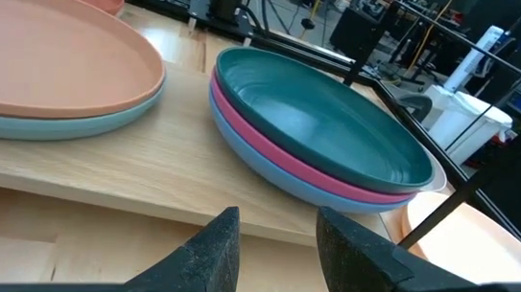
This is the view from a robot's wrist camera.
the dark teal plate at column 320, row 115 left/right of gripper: right
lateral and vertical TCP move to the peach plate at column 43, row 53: 18.3 centimetres to the left, then 5.3 centimetres up
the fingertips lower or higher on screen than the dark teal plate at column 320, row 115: lower
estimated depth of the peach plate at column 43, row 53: 25.3 centimetres
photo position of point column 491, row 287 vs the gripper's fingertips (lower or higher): lower
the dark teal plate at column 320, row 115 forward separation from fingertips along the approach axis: 22.1 centimetres
